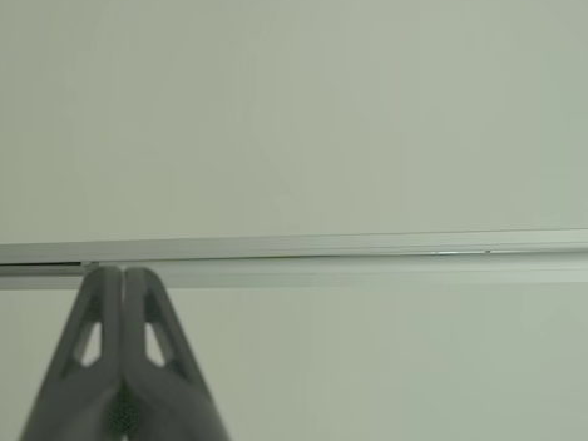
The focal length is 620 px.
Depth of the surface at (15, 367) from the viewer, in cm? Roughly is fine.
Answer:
It's roughly 73 cm from the lens.
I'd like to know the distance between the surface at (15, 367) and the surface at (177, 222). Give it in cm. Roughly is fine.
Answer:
Estimated: 29 cm.
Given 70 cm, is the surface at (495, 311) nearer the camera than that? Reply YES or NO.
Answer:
NO.
